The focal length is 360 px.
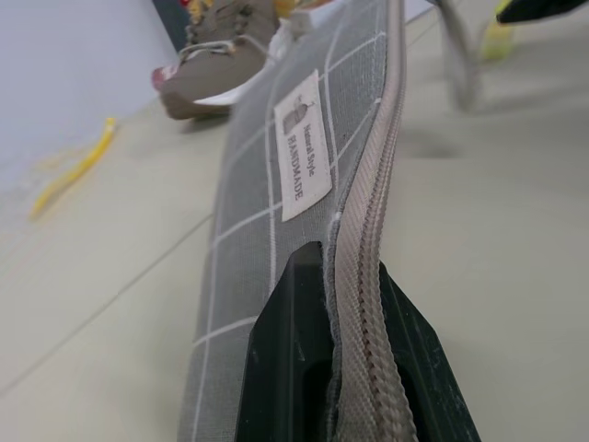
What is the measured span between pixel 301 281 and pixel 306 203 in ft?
0.15

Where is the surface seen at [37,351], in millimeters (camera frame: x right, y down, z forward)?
(-142, 71, 200)

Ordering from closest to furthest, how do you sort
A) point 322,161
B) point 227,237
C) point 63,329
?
1. point 322,161
2. point 227,237
3. point 63,329

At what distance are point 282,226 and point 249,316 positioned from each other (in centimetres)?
3.0

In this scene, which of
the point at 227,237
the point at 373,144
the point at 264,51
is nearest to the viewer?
the point at 373,144

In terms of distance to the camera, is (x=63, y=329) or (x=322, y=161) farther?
(x=63, y=329)

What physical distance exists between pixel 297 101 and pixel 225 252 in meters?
0.06

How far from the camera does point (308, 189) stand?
0.11 m

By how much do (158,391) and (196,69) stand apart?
329 mm

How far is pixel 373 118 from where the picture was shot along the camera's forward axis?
0.320 ft

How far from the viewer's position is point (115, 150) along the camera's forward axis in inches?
17.77

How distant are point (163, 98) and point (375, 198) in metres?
0.35

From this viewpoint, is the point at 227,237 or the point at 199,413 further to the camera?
the point at 227,237

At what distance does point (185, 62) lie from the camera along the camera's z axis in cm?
41.0

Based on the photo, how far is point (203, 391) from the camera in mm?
115

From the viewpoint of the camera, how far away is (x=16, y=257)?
311mm

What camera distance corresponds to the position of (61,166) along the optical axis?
0.46 m

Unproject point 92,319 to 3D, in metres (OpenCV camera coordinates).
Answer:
(-0.115, 0.055, 0.207)

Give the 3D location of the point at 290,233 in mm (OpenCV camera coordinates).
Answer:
(-1, 3, 111)

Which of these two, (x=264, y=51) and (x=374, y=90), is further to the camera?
(x=264, y=51)

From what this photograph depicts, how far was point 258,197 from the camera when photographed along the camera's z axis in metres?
0.13

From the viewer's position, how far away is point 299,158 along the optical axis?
0.397ft

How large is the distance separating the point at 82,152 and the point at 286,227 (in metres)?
0.47
